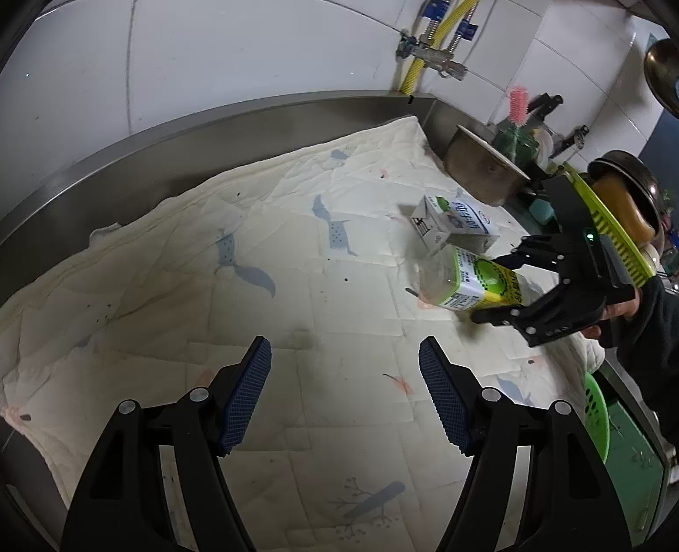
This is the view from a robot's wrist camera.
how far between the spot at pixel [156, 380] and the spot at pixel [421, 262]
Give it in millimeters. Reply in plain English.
Just about 274 mm.

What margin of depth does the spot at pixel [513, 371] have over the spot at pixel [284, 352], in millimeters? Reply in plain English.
About 45 mm further away.

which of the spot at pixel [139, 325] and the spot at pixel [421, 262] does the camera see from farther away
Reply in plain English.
The spot at pixel [421, 262] lies farther out.

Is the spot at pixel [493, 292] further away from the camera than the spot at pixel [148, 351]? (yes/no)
yes

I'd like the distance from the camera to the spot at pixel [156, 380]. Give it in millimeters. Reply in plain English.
Its depth is about 140 mm.

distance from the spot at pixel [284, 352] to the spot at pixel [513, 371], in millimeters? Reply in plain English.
About 236 mm, straight-line.

